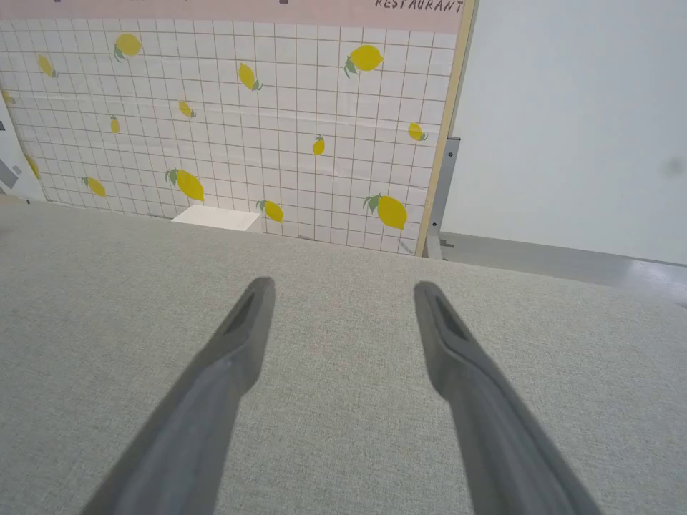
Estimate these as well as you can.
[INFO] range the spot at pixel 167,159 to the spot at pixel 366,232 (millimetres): 620
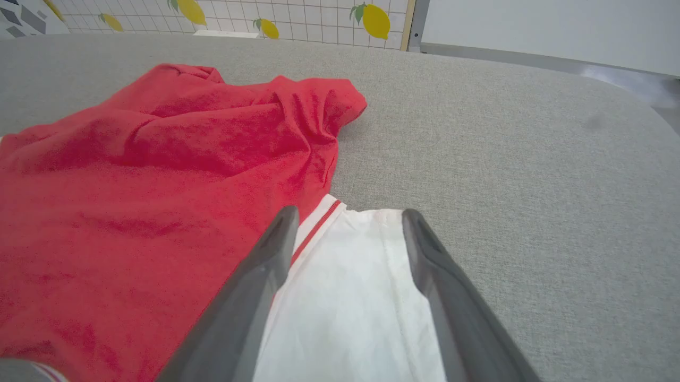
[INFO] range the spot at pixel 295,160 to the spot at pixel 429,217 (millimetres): 109
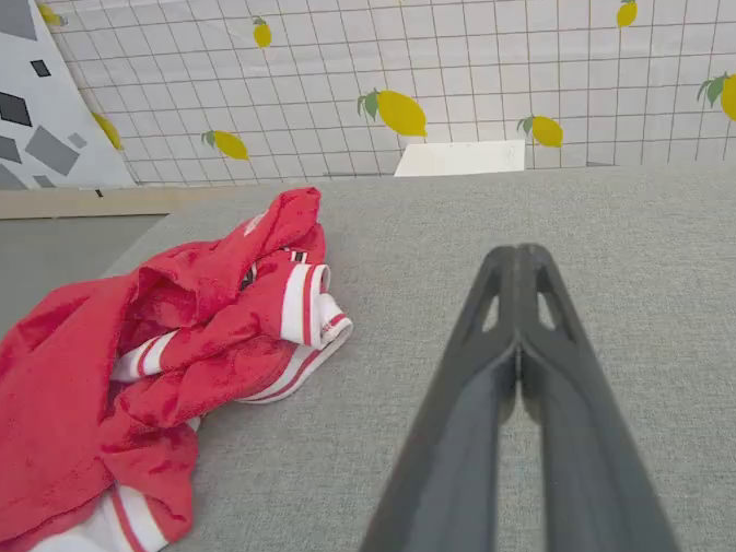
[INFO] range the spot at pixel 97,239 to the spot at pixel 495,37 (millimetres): 938
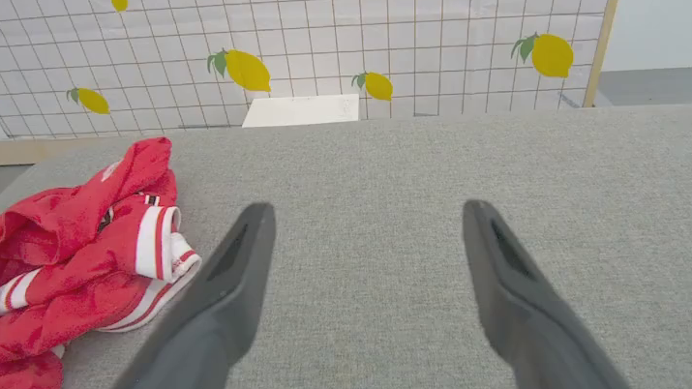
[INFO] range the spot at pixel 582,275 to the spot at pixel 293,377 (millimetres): 169
